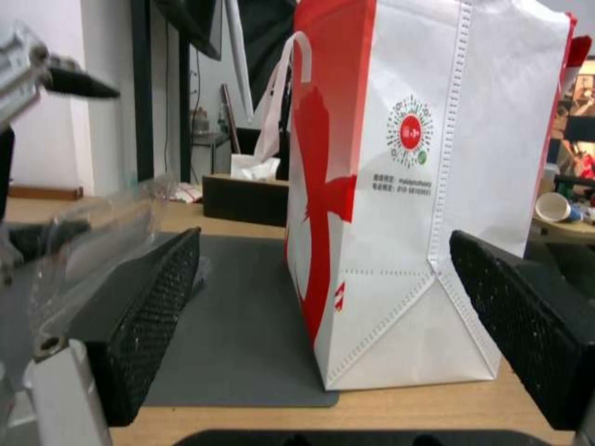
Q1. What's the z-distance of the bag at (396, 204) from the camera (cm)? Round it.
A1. 26 cm

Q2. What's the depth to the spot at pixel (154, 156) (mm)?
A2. 1058 mm

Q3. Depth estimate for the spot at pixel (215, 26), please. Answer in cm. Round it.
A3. 146 cm

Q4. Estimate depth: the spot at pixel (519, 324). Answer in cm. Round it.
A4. 8 cm

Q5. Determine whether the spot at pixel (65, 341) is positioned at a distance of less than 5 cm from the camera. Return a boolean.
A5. false

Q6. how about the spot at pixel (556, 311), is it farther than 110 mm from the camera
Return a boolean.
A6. false

